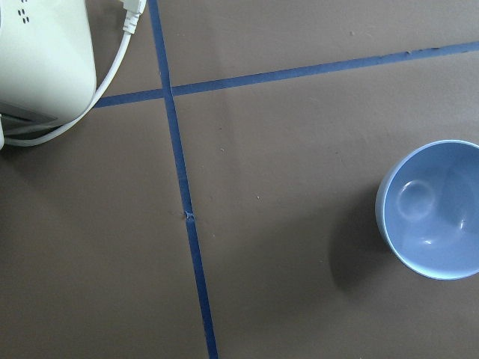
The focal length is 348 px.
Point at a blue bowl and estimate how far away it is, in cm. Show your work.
Position in the image: (434, 209)
Opposite edges: (427, 144), (427, 276)
Size in pixels = 276 - 144 = 132 px
Real size ~ 12.6 cm
Depth = focal length * real size / size in pixels = 348 * 12.6 / 132 = 33.2 cm
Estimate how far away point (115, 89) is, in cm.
36.0
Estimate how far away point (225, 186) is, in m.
0.37
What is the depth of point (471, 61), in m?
0.38
